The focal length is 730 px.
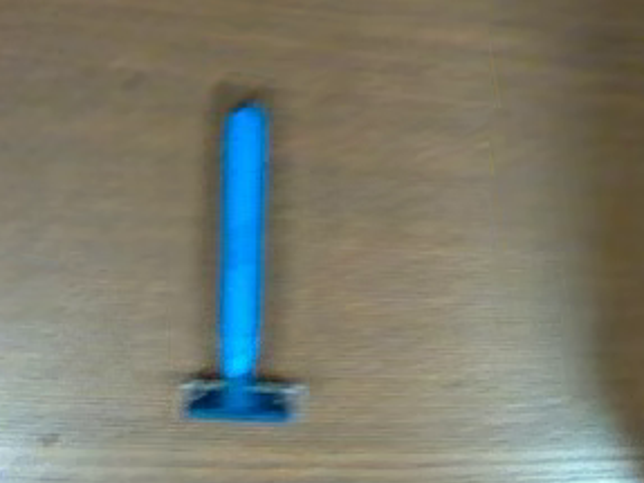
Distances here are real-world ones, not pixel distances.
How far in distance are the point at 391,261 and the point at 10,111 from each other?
138mm

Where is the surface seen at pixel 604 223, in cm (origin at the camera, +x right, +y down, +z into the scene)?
(9.9, -0.6, 25.2)

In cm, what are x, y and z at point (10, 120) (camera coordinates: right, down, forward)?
(-10.4, -4.0, 24.4)

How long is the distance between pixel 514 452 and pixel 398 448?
45mm

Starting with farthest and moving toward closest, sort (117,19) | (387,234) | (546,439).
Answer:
1. (546,439)
2. (387,234)
3. (117,19)

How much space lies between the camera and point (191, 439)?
28.1cm

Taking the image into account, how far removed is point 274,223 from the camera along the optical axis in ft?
0.83

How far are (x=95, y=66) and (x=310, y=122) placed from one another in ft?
0.24

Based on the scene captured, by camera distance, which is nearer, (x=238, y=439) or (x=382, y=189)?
(x=382, y=189)

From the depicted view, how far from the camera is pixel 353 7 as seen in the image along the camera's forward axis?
231 millimetres

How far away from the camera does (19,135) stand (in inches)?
9.68

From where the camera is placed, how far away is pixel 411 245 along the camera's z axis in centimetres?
25.6

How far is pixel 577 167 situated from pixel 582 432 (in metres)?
0.10

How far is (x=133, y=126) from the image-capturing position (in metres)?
0.24

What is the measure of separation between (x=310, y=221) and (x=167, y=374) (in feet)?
0.26

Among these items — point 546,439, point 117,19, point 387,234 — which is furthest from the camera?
point 546,439

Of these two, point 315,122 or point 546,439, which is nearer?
point 315,122

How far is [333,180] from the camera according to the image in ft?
0.82

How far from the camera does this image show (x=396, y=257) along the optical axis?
257mm

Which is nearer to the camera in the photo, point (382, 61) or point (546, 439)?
point (382, 61)

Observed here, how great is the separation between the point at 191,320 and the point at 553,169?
0.452 feet

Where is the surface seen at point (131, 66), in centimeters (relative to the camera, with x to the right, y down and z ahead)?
(-6.2, -5.7, 23.8)

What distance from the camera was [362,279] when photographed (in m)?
0.26
